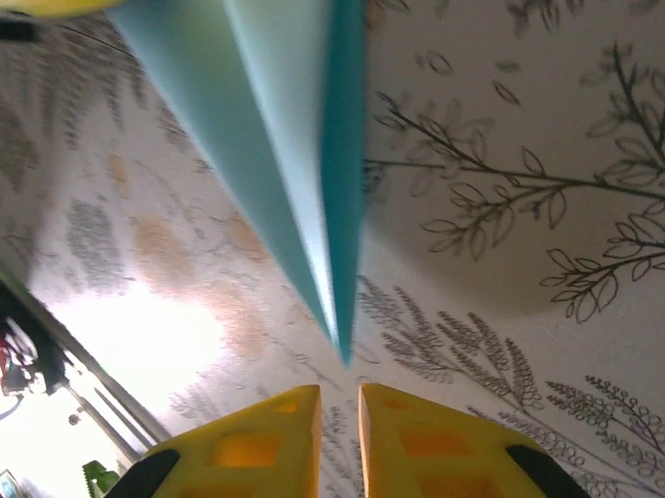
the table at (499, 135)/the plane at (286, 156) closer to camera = table
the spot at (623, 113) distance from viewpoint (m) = 0.06
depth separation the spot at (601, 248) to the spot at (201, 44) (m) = 0.04
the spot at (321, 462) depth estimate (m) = 0.15
